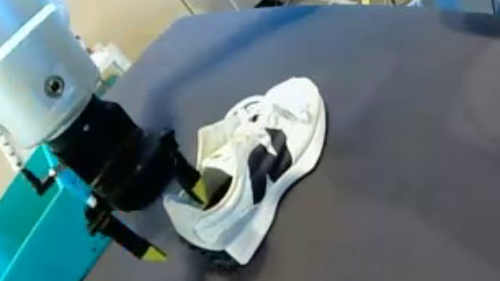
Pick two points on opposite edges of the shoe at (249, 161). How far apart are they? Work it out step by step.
Real size ~ 13.2 cm
Opposite edges: (202, 129), (288, 188)
Size in the image = sqrt((288 - 202)**2 + (188 - 129)**2) = 104 px
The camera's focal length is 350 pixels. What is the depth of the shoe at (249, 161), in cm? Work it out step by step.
Distance from the camera = focal length * real size / size in the image = 350 * 13.2 / 104 = 44.4 cm
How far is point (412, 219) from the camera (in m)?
0.343
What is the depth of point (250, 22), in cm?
85.8
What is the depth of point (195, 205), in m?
0.403
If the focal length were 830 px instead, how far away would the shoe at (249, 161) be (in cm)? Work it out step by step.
Distance from the camera = focal length * real size / size in the image = 830 * 13.2 / 104 = 105.3 cm
